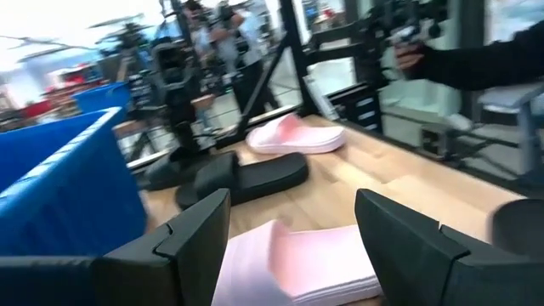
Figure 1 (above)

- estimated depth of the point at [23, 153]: 453 millimeters
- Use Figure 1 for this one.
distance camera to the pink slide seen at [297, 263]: 286 millimeters
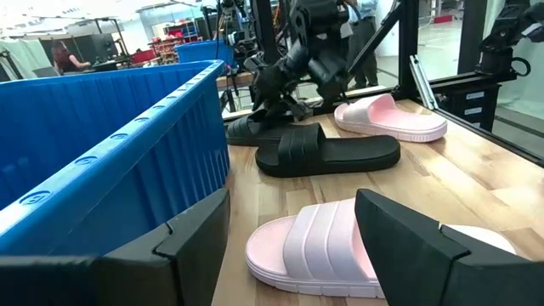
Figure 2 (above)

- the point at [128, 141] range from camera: 168 millimeters
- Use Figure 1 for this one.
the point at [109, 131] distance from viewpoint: 394 millimeters
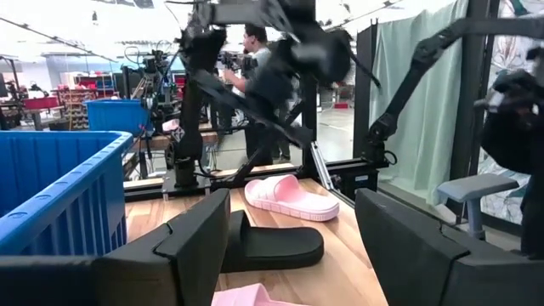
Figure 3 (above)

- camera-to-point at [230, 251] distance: 420 millimeters
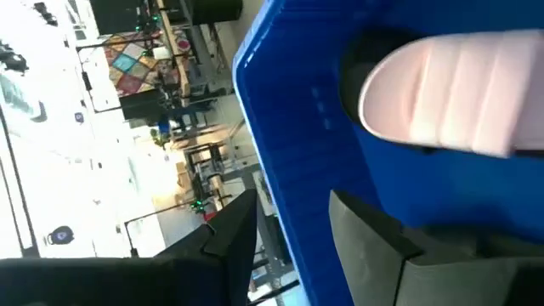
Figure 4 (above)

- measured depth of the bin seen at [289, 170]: 458 millimeters
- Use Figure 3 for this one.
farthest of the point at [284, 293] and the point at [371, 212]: The point at [284, 293]
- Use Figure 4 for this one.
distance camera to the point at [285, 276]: 2930 millimeters
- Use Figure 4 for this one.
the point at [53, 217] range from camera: 3169 millimeters
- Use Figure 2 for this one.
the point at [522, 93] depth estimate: 2145 millimeters
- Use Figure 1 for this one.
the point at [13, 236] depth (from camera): 181 millimeters
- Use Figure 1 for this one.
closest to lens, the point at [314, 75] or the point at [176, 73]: The point at [176, 73]
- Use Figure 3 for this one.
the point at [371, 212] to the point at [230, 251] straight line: 365 millimeters
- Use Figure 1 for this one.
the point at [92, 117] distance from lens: 458 millimeters
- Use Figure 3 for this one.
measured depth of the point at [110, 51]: 3778 millimeters
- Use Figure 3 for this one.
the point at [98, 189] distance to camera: 341 millimeters
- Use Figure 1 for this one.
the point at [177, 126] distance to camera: 630 millimeters
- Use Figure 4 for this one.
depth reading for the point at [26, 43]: 3093 millimeters
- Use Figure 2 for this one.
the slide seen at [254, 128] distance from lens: 645 millimeters
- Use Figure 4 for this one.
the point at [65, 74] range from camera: 3294 millimeters
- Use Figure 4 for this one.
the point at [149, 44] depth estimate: 3386 millimeters
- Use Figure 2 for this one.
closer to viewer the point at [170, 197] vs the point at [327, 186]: The point at [170, 197]
